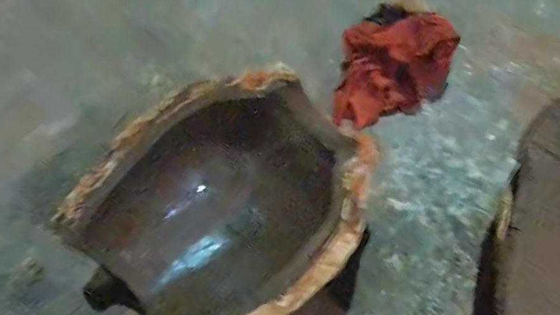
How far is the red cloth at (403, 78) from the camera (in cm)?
64.4
